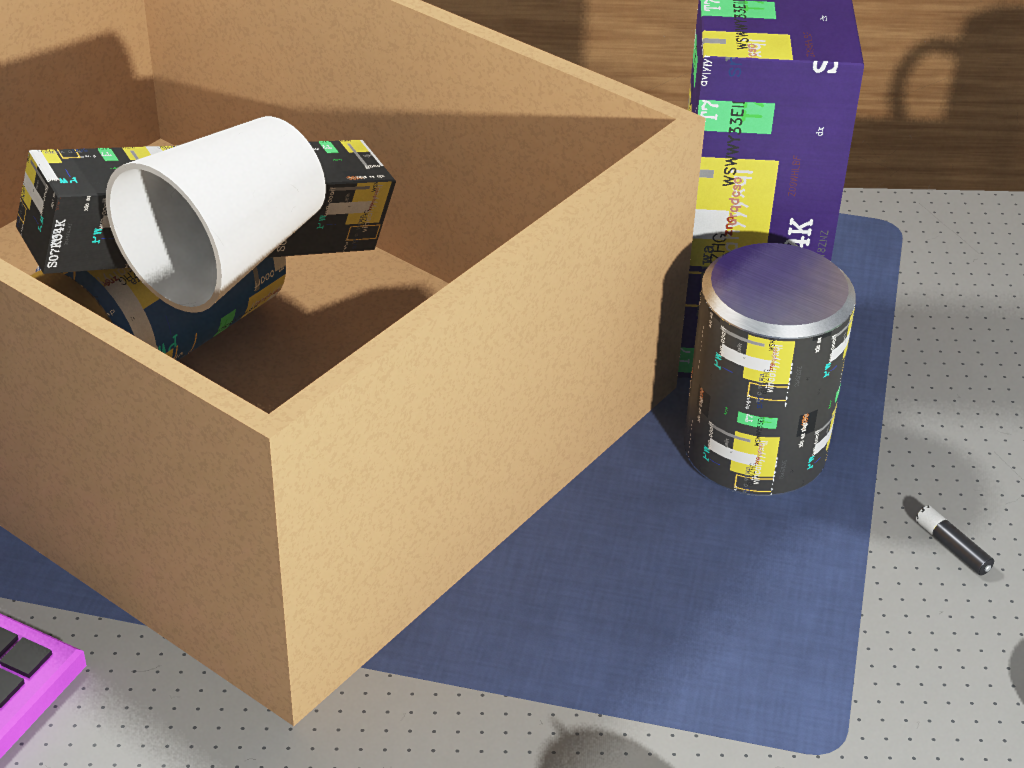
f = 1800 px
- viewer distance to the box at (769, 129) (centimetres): 87.9
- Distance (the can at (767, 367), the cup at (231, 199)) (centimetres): 26.2
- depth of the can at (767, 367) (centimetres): 85.4
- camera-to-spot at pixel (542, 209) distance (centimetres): 95.7
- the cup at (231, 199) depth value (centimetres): 81.8
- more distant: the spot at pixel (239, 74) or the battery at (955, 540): spot at pixel (239, 74)
